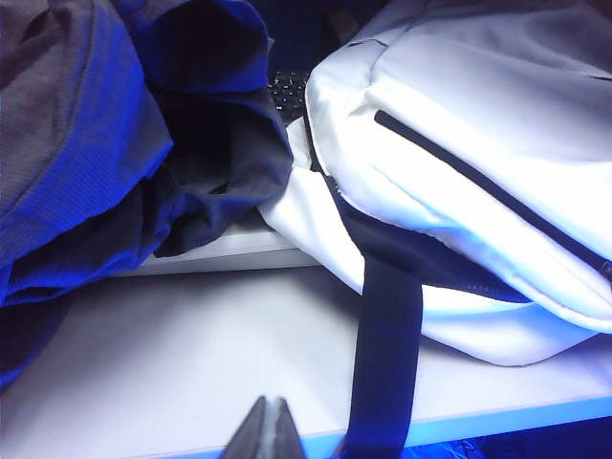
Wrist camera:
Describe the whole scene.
A dark piece of fabric and a white bag with black zippers and a black strap lie on a white surface. Blue light tints much of the scene. The tip of a dark gripper shows at the bottom edge.
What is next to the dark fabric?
The white bag is next to the dark fabric.
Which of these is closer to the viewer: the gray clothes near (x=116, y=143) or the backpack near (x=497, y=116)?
The gray clothes.
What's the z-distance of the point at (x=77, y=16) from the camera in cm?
17.2 cm.
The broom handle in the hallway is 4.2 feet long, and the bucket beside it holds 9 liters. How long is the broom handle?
4.2 feet
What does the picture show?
It shows dark cloth and a white bag on a white surface under bluish light.
